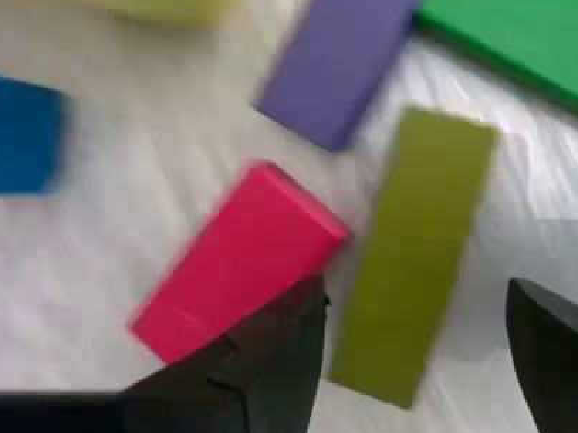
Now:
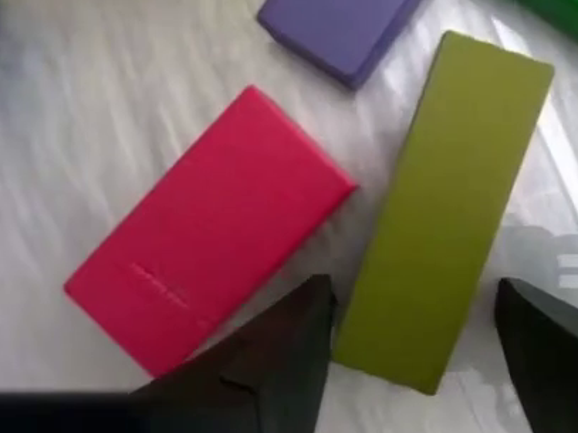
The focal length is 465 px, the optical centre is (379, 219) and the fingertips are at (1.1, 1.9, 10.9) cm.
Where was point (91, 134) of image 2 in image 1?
[140, 199]
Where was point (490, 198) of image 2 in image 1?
[451, 238]
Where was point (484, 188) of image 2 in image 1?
[445, 230]
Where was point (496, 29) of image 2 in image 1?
[458, 87]
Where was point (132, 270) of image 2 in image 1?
[179, 314]
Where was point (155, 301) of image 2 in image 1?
[197, 336]
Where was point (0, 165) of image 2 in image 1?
[80, 227]
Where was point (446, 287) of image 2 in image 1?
[418, 313]
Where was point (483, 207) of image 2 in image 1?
[445, 246]
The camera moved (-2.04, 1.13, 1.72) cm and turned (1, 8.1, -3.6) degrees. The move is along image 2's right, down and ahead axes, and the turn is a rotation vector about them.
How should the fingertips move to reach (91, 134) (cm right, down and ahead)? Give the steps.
Same point in image 1: (140, 199)
Lens distortion: small
With the camera's turn undone = (140, 199) rotated by (-1, -8.1, 3.6) degrees = (52, 187)
Shift in y = 187 - 134 = 53 px
Pixels from centre = 187 - 219 = -32 px
Depth = (focal length · move down - pixels from centre · move ahead) / shift = (465 · 1.13 - (-32) · 1.72) / 53 = (525.45 - (-55.04)) / 53 = 580.49 / 53 = 11.0 cm
Right of the camera = (x - centre x) · depth / focal length = (91 - 379) · 11.0 / 465 = -6.8 cm
Down from the camera = (y - centre y) · depth / focal length = (134 - 219) · 11.0 / 465 = -2.0 cm
Offset = (right, down, depth) - fingertips = (-6.8, -2.0, 11.0) - (1.1, 1.9, 10.9) = (-7.9, -3.9, 0.1) cm
Would closing now pinch that exact spot? no
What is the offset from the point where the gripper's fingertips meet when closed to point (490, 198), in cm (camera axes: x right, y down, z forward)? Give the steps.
Same point in image 1: (451, 238)
Lens distortion: small
With the camera's turn undone = (451, 238) rotated by (-1, -8.1, 3.6) degrees = (383, 248)
Shift in x = 383 - 490 = -107 px
Pixels from centre = 383 - 379 = 4 px
Depth = (focal length · move right - pixels from centre · move ahead) / shift = (465 · (-2.04) - 4 · 1.72) / (-107) = (-948.6 - 6.88) / (-107) = -955.48 / (-107) = 8.9 cm
Right of the camera = (x - centre x) · depth / focal length = (490 - 379) · 8.9 / 465 = 2.1 cm
Down from the camera = (y - centre y) · depth / focal length = (198 - 219) · 8.9 / 465 = -0.4 cm
Offset = (right, down, depth) - fingertips = (2.1, -0.4, 8.9) - (1.1, 1.9, 10.9) = (1.0, -2.3, -2.0) cm
Would closing now pinch that exact spot? no
